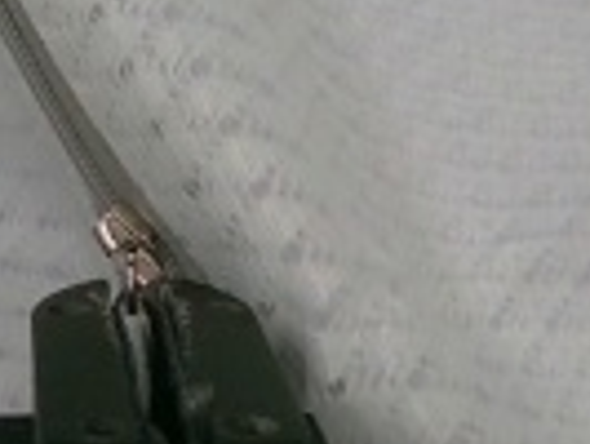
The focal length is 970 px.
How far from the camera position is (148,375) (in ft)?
0.310

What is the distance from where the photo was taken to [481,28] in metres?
0.155

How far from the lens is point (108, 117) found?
99 mm

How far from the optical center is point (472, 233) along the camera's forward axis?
0.137 meters

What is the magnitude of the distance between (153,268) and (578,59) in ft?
0.262

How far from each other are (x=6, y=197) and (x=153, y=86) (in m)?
0.034

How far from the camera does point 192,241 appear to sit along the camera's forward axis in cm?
10.1

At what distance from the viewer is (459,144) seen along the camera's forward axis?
0.474 feet

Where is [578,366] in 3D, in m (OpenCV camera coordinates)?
(0.034, 0.018, 0.129)

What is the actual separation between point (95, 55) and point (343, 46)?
6.0cm

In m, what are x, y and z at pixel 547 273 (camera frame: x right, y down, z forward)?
(0.032, 0.007, 0.135)

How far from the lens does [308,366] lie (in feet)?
0.322

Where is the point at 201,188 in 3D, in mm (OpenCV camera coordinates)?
(-10, -3, 101)

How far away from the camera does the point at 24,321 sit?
4.58 inches

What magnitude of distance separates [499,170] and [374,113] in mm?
19

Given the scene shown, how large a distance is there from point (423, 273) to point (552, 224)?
0.76 inches

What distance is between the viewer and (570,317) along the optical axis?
13.2 centimetres
